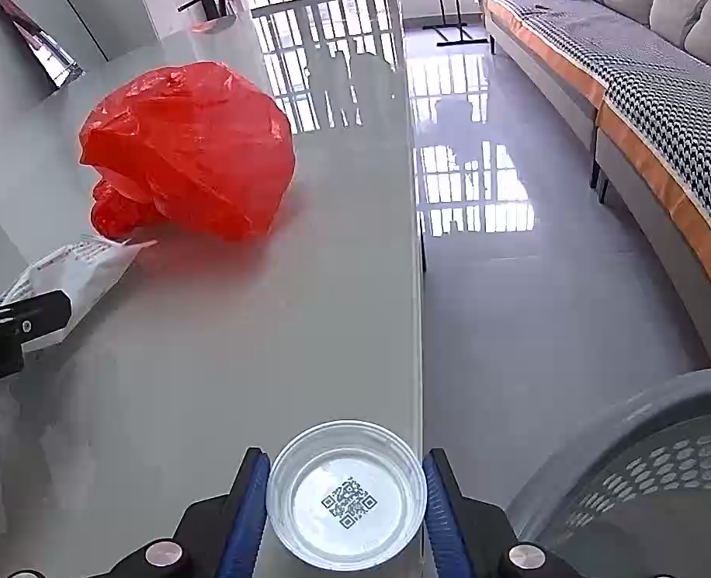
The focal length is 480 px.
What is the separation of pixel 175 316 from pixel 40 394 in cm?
8.2

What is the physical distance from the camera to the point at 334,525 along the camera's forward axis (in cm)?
11.0

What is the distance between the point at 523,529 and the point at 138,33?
2570mm

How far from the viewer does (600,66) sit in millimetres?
1129

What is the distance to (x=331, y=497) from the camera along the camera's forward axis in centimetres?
11.5

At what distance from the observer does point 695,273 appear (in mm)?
783

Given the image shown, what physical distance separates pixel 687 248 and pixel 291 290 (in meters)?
0.928

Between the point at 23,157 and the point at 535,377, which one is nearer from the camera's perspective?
the point at 23,157

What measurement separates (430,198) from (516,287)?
499 millimetres

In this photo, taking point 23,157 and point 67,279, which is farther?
point 23,157

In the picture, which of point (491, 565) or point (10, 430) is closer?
point (491, 565)

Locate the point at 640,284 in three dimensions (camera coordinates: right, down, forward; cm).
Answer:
(77.2, -3.6, 113.3)

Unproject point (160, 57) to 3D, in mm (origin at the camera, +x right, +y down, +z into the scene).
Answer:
(-356, -445, 770)

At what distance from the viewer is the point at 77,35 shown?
1.865m

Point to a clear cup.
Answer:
(346, 496)

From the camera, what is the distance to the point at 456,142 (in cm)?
183.6

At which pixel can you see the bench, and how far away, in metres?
(218, 370), 0.185 metres

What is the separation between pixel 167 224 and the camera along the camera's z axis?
0.278 m

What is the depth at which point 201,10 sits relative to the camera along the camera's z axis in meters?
2.668
